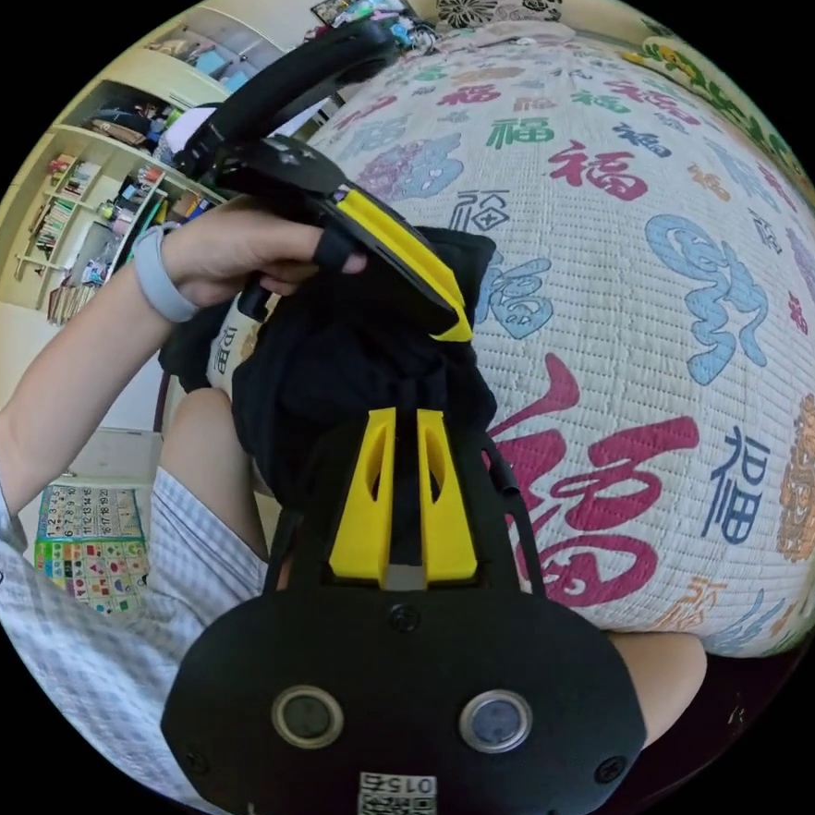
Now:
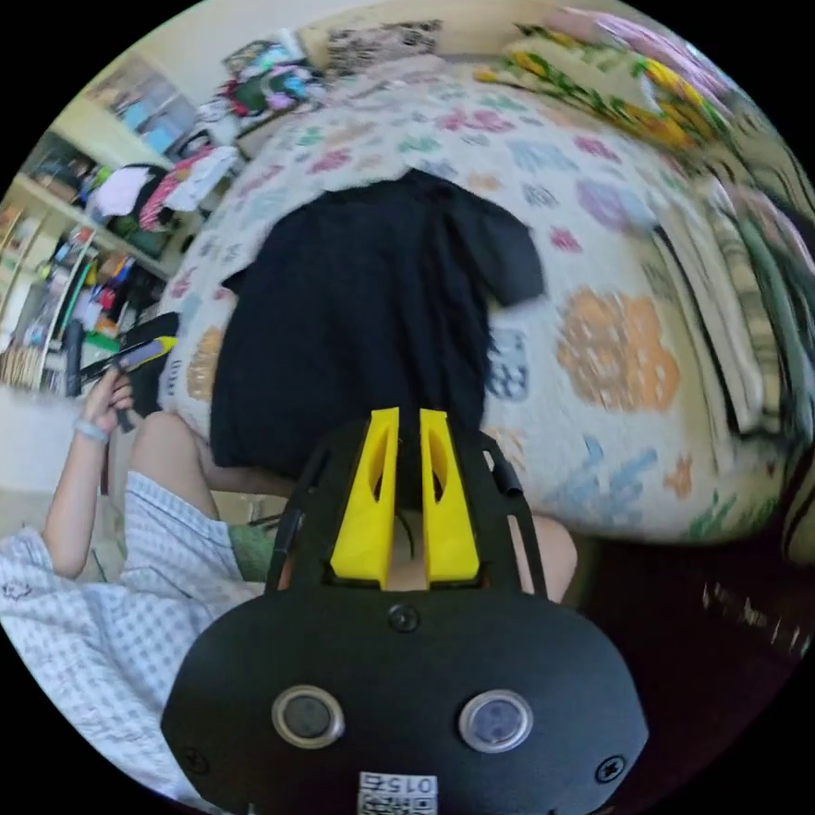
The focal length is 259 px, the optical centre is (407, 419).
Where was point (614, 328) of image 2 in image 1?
out of view
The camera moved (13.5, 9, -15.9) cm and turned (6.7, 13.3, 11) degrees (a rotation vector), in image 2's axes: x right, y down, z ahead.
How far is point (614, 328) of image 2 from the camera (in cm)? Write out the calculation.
Match in image 1: out of view, so can't triangulate
Depth by eye: about 27.2 cm
